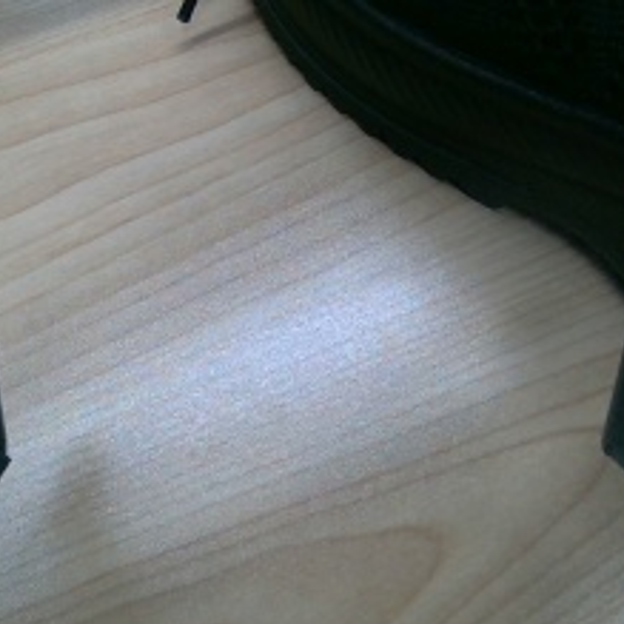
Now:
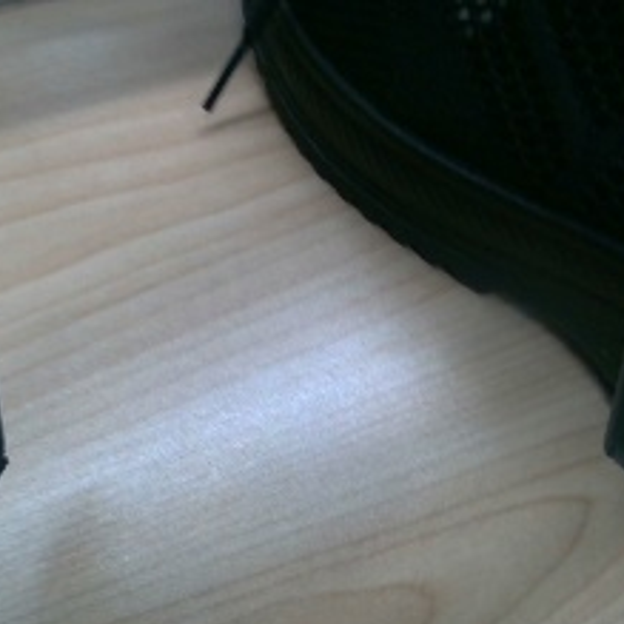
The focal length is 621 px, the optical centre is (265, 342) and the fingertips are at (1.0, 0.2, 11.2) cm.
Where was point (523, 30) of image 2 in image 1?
out of view
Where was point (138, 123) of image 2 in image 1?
[109, 42]
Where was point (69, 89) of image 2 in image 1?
[34, 9]
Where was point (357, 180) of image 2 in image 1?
[352, 88]
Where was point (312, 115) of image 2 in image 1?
[297, 16]
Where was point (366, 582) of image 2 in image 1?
[367, 526]
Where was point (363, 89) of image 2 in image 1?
out of view
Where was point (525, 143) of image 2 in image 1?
[537, 26]
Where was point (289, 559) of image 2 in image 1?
[283, 505]
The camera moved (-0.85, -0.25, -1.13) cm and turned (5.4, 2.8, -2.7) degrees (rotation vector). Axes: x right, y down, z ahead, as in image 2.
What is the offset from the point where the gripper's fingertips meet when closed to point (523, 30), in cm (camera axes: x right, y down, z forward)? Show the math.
Match in image 1: out of view, so can't triangulate
Depth by eye: about 11.6 cm
Right of the camera = (x - centre x) * depth / focal length = (523 - 265) * 11.6 / 621 = 4.8 cm
Down from the camera = (y - centre y) * depth / focal length = (30 - 342) * 11.6 / 621 = -5.8 cm
From the fingertips = (right, down, depth) - fingertips = (4.8, -5.8, 11.6) - (1.0, 0.2, 11.2) = (3.8, -6.0, 0.4) cm
If I closed now, would that point be between the fingertips? no
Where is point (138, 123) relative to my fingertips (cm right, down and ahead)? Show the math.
Match in image 1: (109, 42)
Lens distortion: small
Without the rotation = (109, 42) rotated by (-5.4, -2.8, 2.7) degrees = (96, 101)
Parallax in x = 96 - 138 = -42 px
Pixels from centre = 96 - 265 = -169 px
Depth = (focal length * move right - pixels from centre * move ahead) / parallax = (621 * (-0.85) - (-169) * (-1.13)) / (-42) = (-527.85 - 190.97) / (-42) = -718.82 / (-42) = 17.1 cm
Right of the camera = (x - centre x) * depth / focal length = (138 - 265) * 17.1 / 621 = -3.5 cm
Down from the camera = (y - centre y) * depth / focal length = (123 - 342) * 17.1 / 621 = -6.0 cm
From the fingertips = (right, down, depth) - fingertips = (-3.5, -6.0, 17.1) - (1.0, 0.2, 11.2) = (-4.5, -6.2, 5.9) cm
If I closed now, would that point be between the fingertips? no
